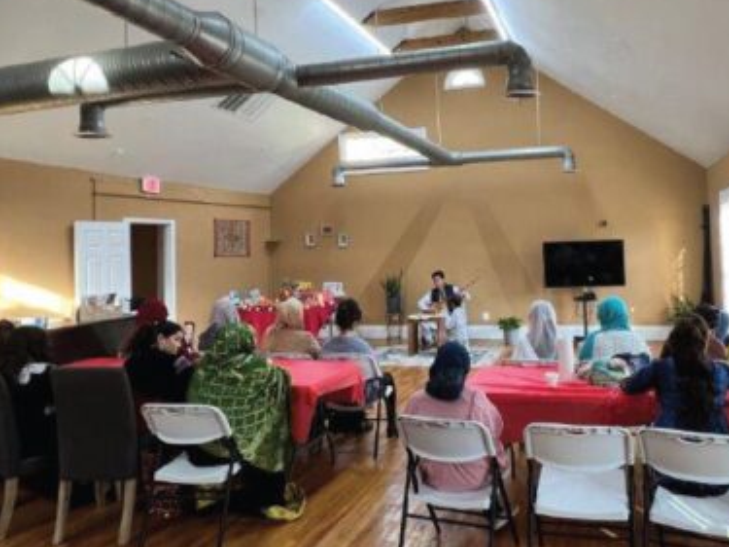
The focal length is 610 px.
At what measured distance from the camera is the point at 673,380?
8.29 feet

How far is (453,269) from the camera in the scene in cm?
1059

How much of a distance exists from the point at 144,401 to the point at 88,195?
17.8 feet

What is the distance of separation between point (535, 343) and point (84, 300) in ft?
18.4

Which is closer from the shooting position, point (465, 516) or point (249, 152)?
point (465, 516)

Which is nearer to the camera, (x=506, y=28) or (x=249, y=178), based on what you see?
(x=506, y=28)

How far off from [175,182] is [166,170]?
0.46m

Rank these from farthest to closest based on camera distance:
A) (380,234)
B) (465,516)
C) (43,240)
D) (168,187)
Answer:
(380,234) > (168,187) > (43,240) > (465,516)

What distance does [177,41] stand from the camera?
11.9 feet

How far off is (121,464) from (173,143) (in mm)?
5988

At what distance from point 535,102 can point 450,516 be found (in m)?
8.16

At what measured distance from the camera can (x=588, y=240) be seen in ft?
32.3

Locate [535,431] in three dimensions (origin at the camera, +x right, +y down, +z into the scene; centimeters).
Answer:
(70, 65, 242)

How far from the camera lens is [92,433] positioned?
3.22 meters

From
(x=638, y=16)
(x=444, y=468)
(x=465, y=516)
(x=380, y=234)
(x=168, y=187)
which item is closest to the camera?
(x=444, y=468)

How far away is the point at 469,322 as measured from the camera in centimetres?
1048

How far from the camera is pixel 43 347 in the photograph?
369 centimetres

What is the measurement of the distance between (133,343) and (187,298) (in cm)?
629

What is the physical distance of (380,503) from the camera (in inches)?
144

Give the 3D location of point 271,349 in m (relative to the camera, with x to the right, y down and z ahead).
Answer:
(-0.70, 0.59, 4.72)

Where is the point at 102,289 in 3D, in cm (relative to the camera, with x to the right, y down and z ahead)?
(-325, 22, 798)

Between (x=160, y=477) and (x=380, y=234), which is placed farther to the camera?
(x=380, y=234)

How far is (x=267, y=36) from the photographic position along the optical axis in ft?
23.2
